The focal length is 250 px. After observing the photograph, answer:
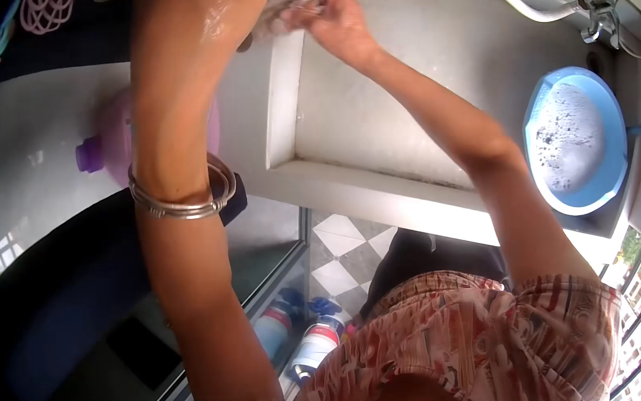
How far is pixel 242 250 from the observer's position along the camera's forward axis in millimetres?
2265

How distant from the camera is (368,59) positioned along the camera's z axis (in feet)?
0.755

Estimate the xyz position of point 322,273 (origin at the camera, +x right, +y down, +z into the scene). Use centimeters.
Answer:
(1.0, 54.8, 184.2)

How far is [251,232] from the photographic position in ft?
6.786

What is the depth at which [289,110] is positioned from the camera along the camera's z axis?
0.520 m

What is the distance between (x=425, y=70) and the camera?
1.370 feet

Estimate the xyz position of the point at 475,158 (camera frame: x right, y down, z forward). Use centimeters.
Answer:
(15.6, -4.2, 21.6)

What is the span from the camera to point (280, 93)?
0.457 metres

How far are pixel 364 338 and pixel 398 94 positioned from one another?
0.864ft

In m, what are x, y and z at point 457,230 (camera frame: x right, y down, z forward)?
(0.218, 0.049, 0.356)

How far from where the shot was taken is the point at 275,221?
1.851 meters

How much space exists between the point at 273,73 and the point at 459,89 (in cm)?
36.1

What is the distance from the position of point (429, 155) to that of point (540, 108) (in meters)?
0.252

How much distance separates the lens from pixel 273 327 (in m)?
1.797

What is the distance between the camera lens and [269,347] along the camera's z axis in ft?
5.695
